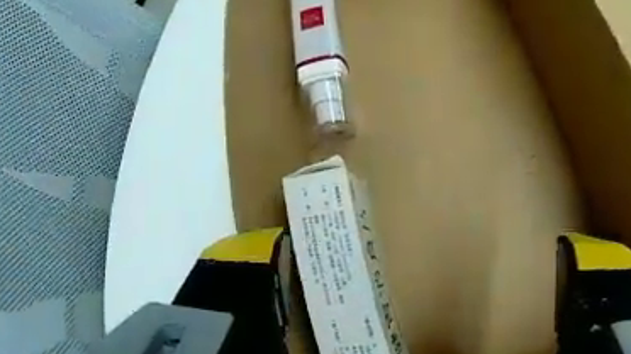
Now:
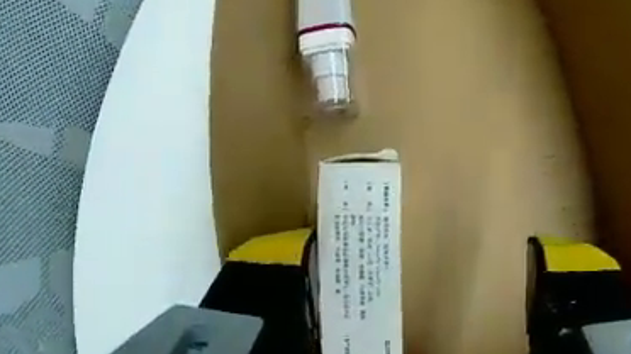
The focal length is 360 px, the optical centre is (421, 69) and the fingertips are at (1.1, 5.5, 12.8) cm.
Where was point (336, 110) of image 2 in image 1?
[334, 131]
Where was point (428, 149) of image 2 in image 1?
[420, 159]
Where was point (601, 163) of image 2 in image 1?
[580, 158]
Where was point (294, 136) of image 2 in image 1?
[299, 156]
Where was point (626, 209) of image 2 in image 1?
[608, 199]
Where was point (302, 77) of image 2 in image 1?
[303, 105]
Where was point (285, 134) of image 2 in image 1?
[292, 154]
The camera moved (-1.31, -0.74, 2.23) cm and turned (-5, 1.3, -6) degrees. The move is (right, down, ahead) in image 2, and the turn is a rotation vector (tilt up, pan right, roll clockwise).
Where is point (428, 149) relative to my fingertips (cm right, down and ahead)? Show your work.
Match in image 1: (420, 159)
Lens distortion: small
Corrected for the turn = (420, 159) rotated by (5, -1.3, 6) degrees = (404, 125)
Shift in x = 404 - 428 = -24 px
Pixels from centre = 404 - 421 = -17 px
Depth = (focal length · move right - pixels from centre · move ahead) / shift = (360 · (-1.31) - (-17) · 2.23) / (-24) = (-471.6 - (-37.91)) / (-24) = -433.69 / (-24) = 18.1 cm
Right of the camera = (x - centre x) · depth / focal length = (428 - 421) · 18.1 / 360 = 0.4 cm
Down from the camera = (y - centre y) · depth / focal length = (149 - 69) · 18.1 / 360 = 4.0 cm
From the fingertips = (right, down, depth) - fingertips = (0.4, 4.0, 18.1) - (1.1, 5.5, 12.8) = (-0.7, -1.5, 5.3) cm
Between the fingers? no
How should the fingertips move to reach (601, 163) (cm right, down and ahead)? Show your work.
Match in image 1: (580, 158)
Lens distortion: too large to triangulate
Depth ≈ 16.1 cm
Right of the camera ≈ 9.1 cm
Down from the camera ≈ 4.8 cm
From the fingertips = (right, down, depth) - fingertips = (9.1, 4.8, 16.1) - (1.1, 5.5, 12.8) = (8.0, -0.7, 3.3) cm
Between the fingers? no
